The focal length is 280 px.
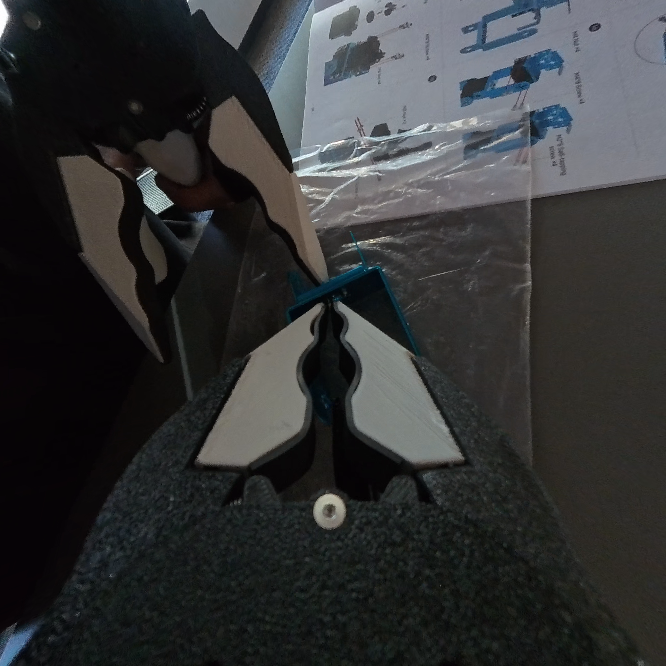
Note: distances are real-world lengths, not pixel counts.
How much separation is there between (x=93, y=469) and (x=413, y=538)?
0.843ft

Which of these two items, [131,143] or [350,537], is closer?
[350,537]

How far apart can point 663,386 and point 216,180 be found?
0.244 metres

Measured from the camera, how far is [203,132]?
0.486 feet

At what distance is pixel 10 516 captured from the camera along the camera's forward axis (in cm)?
17.2

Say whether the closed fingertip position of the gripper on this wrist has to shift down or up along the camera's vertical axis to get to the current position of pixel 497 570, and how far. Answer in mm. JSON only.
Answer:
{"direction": "down", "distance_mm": 53}

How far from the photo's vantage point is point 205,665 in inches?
1.44

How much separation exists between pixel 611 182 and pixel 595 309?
0.066 m

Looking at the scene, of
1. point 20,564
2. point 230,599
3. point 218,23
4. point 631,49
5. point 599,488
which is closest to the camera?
point 230,599

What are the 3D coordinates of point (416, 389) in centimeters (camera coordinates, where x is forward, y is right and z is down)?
(8.3, 2.5, 1.7)

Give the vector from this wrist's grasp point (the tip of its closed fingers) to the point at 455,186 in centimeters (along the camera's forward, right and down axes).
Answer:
(1.2, 7.3, -7.1)

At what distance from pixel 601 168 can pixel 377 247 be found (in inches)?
4.58

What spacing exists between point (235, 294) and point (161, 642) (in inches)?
7.24

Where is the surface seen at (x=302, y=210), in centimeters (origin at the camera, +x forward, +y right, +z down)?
(14.5, -1.6, -6.4)

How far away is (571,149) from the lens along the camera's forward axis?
14.8cm

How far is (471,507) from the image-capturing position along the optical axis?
5.6cm

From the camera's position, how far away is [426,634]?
3.8cm

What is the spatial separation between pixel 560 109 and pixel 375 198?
108 mm

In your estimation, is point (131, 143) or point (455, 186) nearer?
point (131, 143)

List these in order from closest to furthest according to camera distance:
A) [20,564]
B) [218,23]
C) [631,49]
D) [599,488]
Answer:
[599,488]
[631,49]
[20,564]
[218,23]

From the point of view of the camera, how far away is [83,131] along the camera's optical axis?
0.414 ft

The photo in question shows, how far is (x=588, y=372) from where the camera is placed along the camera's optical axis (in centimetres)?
12.4

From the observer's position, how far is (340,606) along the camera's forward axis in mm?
41

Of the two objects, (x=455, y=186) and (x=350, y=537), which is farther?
(x=455, y=186)

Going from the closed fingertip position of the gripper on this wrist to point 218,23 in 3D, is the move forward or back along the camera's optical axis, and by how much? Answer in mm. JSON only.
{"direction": "forward", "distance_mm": 1222}

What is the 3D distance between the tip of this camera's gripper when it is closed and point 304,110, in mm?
176

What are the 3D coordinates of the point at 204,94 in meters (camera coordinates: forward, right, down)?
(0.132, -0.061, -0.112)
